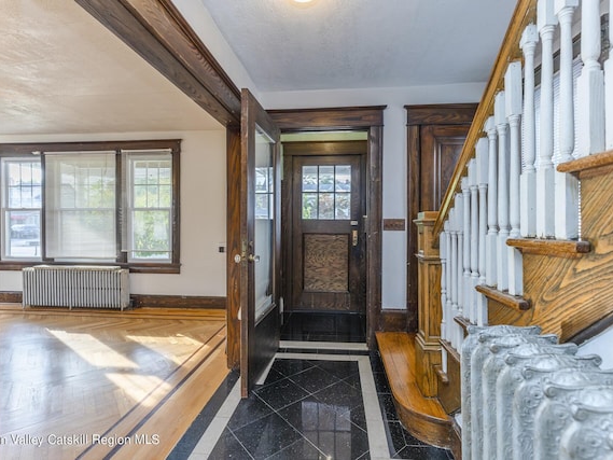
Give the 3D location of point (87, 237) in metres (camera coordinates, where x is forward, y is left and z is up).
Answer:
(4.47, 3.07, -0.11)

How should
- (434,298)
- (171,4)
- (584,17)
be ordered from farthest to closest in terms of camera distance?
1. (434,298)
2. (171,4)
3. (584,17)

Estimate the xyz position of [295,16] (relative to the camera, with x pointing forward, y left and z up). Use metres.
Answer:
(2.02, 0.07, 1.35)

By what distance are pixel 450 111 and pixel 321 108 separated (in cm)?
122

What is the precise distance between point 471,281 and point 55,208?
17.2 feet

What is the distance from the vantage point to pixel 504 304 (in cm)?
115

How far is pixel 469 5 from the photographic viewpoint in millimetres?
1952

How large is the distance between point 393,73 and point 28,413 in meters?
3.65

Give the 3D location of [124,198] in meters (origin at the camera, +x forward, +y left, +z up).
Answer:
(4.40, 2.52, 0.43)

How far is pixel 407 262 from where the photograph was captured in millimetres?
3088

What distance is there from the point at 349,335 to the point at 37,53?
11.8 feet

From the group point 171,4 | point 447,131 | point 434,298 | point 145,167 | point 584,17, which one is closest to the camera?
point 584,17

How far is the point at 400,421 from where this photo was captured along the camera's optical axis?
188 centimetres

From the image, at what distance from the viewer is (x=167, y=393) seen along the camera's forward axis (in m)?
2.22

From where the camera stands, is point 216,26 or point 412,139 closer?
point 216,26

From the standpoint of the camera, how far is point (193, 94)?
2017 millimetres

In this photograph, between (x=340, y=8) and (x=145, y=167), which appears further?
(x=145, y=167)

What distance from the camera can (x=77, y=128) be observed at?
422 cm

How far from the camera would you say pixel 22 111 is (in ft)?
11.6

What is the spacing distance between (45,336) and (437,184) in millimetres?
4262

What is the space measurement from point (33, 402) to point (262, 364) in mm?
1502

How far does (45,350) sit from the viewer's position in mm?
2939

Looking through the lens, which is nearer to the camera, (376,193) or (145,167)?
(376,193)
